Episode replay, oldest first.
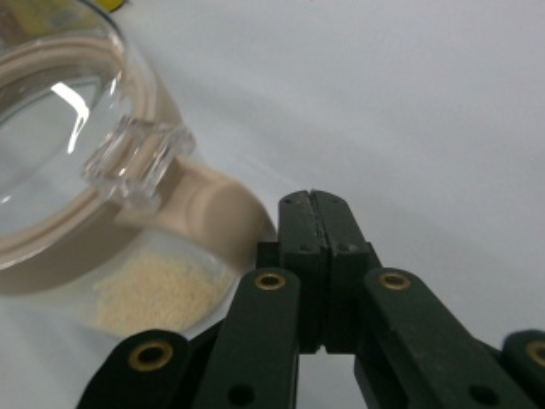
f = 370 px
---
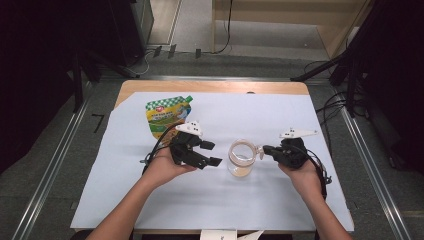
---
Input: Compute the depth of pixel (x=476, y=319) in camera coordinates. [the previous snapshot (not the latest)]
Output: 140 millimeters
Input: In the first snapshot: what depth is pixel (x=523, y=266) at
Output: 146 millimeters
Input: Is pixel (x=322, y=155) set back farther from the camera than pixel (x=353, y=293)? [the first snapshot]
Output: yes
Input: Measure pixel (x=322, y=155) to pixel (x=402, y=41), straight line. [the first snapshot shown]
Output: 95 millimeters
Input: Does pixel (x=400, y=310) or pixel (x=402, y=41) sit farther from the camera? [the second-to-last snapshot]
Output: pixel (x=402, y=41)
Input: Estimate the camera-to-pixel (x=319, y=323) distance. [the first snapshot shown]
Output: 80 millimeters
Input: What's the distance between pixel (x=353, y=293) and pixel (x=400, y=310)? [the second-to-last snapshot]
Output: 15 millimeters
